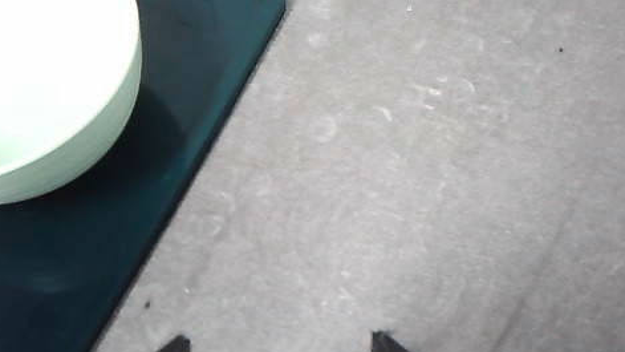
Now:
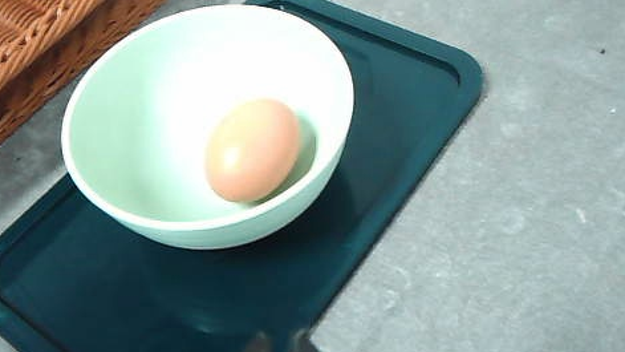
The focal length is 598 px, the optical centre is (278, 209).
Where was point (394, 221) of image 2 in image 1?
[213, 146]
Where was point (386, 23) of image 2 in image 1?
out of view
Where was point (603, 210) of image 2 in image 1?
[406, 106]
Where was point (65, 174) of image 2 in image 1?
out of view
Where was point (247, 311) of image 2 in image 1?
[69, 263]
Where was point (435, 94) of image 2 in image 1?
[241, 13]
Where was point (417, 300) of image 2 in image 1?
[242, 221]
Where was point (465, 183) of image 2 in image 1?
[278, 99]
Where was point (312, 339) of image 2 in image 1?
[141, 278]
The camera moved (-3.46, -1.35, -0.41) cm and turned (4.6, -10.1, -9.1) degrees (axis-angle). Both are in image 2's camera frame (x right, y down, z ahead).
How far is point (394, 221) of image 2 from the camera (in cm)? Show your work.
Same point in image 1: (213, 146)
Lens distortion: small
Without the rotation = (213, 146) rotated by (-4.6, 10.1, 9.1) degrees = (325, 193)
Parallax in x = 325 - 394 = -69 px
Pixels from centre = 325 - 278 = 47 px
Depth = (focal length * move right - pixels from centre * move ahead) / parallax = (598 * (-3.46) - 47 * (-0.41)) / (-69) = (-2069.08 - (-19.27)) / (-69) = -2049.81 / (-69) = 29.7 cm
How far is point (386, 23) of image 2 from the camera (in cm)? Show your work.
Same point in image 1: out of view, so can't triangulate
Estimated depth ~ 36.2 cm
